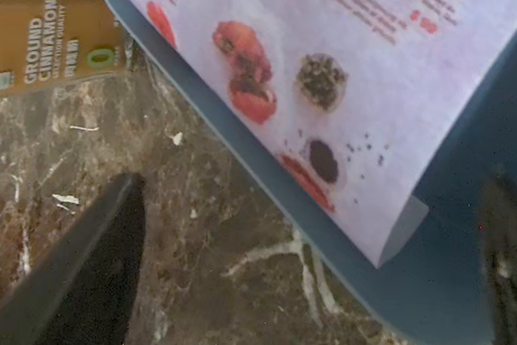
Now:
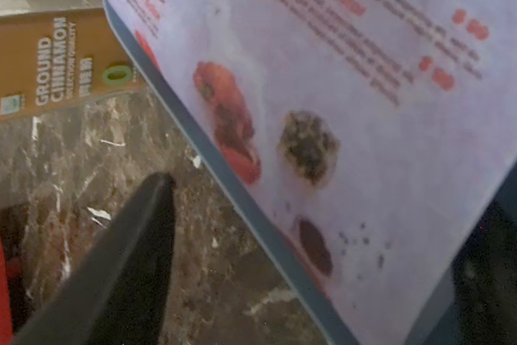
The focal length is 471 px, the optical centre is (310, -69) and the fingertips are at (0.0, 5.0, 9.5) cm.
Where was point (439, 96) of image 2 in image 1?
[426, 37]
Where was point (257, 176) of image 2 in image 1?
[271, 113]
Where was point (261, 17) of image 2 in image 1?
out of view
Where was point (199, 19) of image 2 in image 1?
out of view
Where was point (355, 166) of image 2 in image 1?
[361, 91]
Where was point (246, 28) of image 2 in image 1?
out of view
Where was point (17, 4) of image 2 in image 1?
out of view
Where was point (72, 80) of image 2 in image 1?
[59, 60]
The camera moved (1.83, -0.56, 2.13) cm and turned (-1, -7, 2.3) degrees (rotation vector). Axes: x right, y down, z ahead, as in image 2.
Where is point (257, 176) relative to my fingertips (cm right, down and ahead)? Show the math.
Same point in image 1: (271, 113)
Lens distortion: small
Corrected for the turn = (271, 113) rotated by (1, 7, -2.3) degrees = (336, 104)
Parallax in x = 336 − 257 = 79 px
Pixels from centre = 336 − 310 = 26 px
Depth = (focal length × move right − pixels from centre × move ahead) / parallax = (471 × 1.83 − 26 × 2.13) / 79 = (861.93 − 55.38) / 79 = 806.55 / 79 = 10.2 cm
Right of the camera ≈ -1.2 cm
Down from the camera ≈ 5.0 cm
Offset = (right, down, depth) − fingertips = (-1.2, 5.0, 10.2) − (0.0, 5.0, 9.5) = (-1.2, 0.0, 0.7) cm
Between the fingers? maybe
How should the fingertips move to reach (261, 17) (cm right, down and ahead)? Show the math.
Same point in image 1: out of view, so can't triangulate
Depth by eye ≈ 10.0 cm
Right of the camera = (x − centre x) × depth / focal length = (261 − 310) × 10.0 / 471 = -1.0 cm
Down from the camera = (y − centre y) × depth / focal length = (17 − (-69)) × 10.0 / 471 = 1.8 cm
Offset = (right, down, depth) − fingertips = (-1.0, 1.8, 10.0) − (0.0, 5.0, 9.5) = (-1.0, -3.2, 0.5) cm
Between the fingers? no
